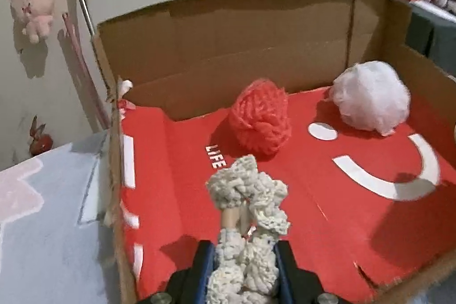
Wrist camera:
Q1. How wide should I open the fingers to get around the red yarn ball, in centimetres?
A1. 6.3

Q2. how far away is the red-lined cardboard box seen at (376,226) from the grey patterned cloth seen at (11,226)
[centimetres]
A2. 36.3

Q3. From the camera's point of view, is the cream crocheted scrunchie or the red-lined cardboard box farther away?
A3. red-lined cardboard box

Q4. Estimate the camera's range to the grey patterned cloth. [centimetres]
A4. 21.4

